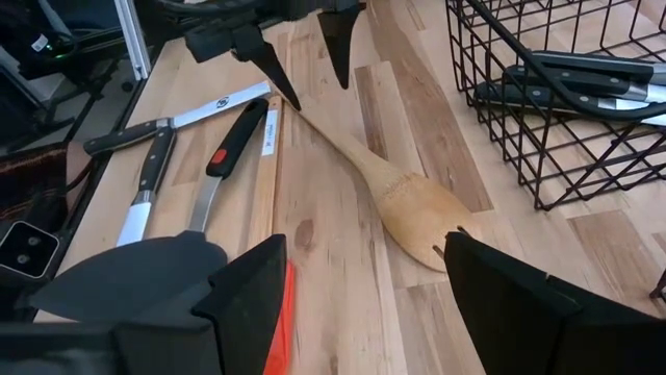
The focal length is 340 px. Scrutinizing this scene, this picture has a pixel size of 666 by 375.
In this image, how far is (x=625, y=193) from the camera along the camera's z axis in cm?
24.5

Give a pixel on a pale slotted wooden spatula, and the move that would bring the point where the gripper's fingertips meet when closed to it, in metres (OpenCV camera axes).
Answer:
(401, 193), offset (0.040, -0.014, 0.168)

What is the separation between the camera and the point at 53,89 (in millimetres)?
2501

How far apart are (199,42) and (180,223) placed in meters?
0.167

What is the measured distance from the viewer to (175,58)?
1.781 ft

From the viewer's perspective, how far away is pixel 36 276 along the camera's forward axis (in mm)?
303

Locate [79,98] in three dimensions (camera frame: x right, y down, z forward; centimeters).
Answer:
(-182.4, -62.7, 234.2)

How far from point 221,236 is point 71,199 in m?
0.211

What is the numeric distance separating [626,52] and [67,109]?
2919mm

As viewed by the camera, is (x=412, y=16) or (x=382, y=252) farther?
(x=412, y=16)

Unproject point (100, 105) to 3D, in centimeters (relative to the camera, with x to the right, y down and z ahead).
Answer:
(-158.0, -54.2, 220.7)

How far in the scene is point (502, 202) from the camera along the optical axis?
26.2 centimetres

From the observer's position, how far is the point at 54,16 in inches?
63.08

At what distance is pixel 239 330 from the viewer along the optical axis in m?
0.067

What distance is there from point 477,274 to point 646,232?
8.71 inches

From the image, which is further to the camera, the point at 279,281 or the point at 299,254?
the point at 299,254

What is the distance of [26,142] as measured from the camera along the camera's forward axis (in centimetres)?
214.4

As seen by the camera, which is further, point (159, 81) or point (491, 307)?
point (159, 81)
